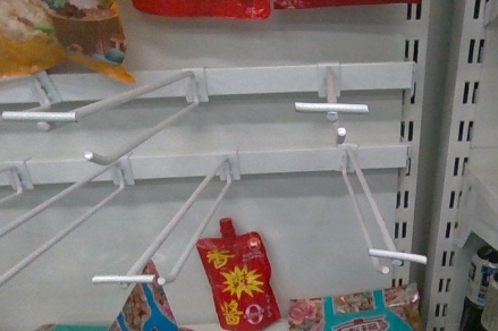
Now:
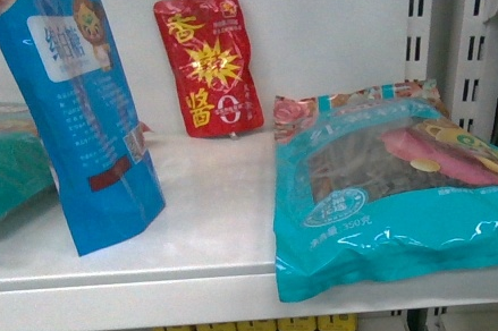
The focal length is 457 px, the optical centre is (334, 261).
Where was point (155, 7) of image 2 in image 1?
[198, 243]
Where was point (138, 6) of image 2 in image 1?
[184, 246]
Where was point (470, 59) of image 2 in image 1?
[443, 264]
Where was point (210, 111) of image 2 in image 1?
[239, 316]
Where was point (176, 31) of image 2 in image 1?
[213, 260]
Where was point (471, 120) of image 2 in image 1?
[445, 303]
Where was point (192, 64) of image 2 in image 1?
[225, 282]
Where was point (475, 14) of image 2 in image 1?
[447, 236]
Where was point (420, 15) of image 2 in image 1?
[403, 235]
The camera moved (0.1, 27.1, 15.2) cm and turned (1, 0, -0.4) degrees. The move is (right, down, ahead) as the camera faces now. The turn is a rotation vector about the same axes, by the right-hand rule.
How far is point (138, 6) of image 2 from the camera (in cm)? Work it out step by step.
In image 1: (184, 246)
Lens distortion: small
Corrected for the turn = (184, 246) rotated by (-1, 0, 0.4) degrees = (184, 253)
Shift in y = 253 - 6 = 247 px
Pixels from centre = 253 - 261 = -8 px
Depth = (focal length * move down - pixels from centre * move ahead) / shift = (457 * 27.1 - (-8) * 15.2) / 247 = (12384.7 - (-121.6)) / 247 = 12506.3 / 247 = 50.6 cm
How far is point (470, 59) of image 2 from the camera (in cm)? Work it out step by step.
In image 1: (443, 264)
Lens distortion: small
Corrected for the turn = (443, 264) rotated by (-1, 0, 0.4) degrees = (443, 273)
Shift in y = 273 - 59 = 214 px
Pixels from centre = 273 - 261 = 12 px
Depth = (focal length * move down - pixels from centre * move ahead) / shift = (457 * 27.1 - 12 * 15.2) / 214 = (12384.7 - 182.4) / 214 = 12202.3 / 214 = 57.0 cm
